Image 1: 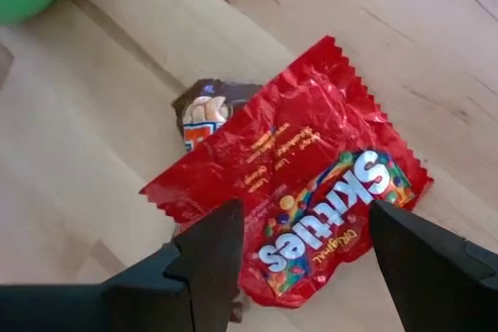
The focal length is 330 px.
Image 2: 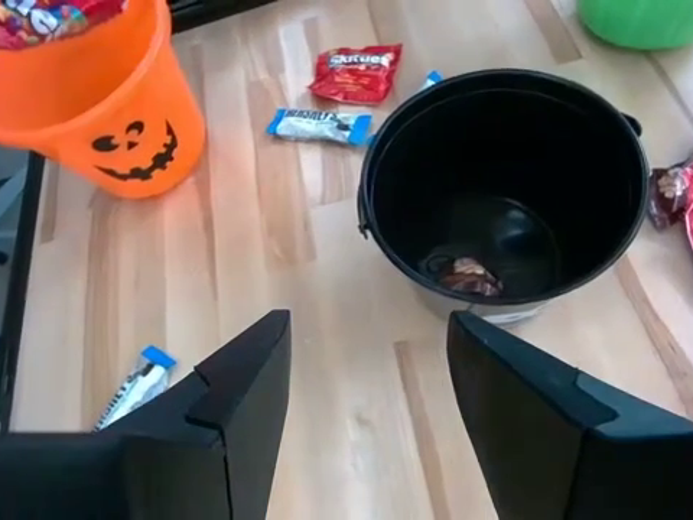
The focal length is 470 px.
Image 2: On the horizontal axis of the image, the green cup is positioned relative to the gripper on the right.
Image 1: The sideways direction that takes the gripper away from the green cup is right.
